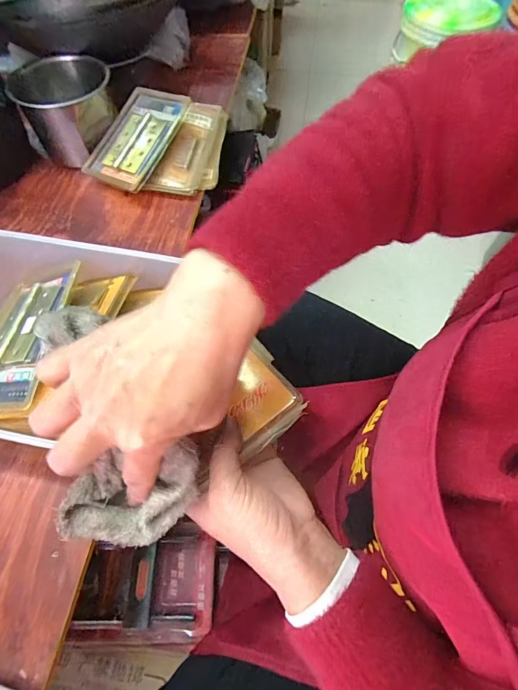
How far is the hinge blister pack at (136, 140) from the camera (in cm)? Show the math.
Opposite edges: (170, 93), (108, 184)
Actual span ≈ 17.8 cm
Span in pixels = √((170 − 108)² + (184 − 93)²) = 110 px
Focal length ≈ 360 px
Depth = focal length × actual span ÷ span in pixels = 360 × 17.8 ÷ 110 = 58.3 cm
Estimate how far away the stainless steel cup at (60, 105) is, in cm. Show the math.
Opposite edges: (70, 55), (71, 168)
Actual span ≈ 19.0 cm
Span in pixels = √((71 − 70)² + (168 − 55)²) = 113 px
Depth = focal length × actual span ÷ span in pixels = 360 × 19.0 ÷ 113 = 60.5 cm
